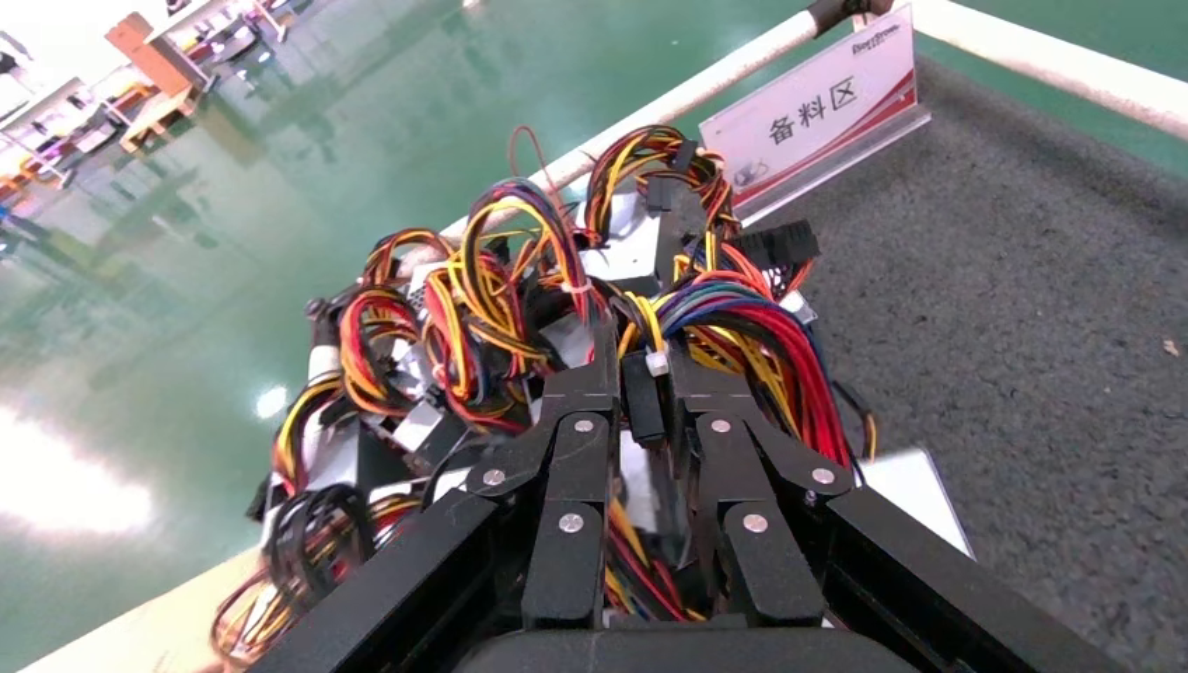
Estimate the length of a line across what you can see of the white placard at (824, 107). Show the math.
Actual size: about 8.8 cm
Opposite edges: (800, 66), (846, 144)
Size in pixels = sqrt((846 - 800)^2 + (144 - 66)^2) = 91 px
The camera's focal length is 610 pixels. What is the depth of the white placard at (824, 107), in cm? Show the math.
Depth = focal length * actual size / size in pixels = 610 * 8.8 / 91 = 59.0 cm
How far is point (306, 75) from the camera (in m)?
5.945
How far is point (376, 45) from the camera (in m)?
5.635
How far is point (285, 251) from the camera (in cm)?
351.4
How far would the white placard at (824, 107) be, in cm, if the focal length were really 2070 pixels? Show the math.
Depth = focal length * actual size / size in pixels = 2070 * 8.8 / 91 = 200.2 cm
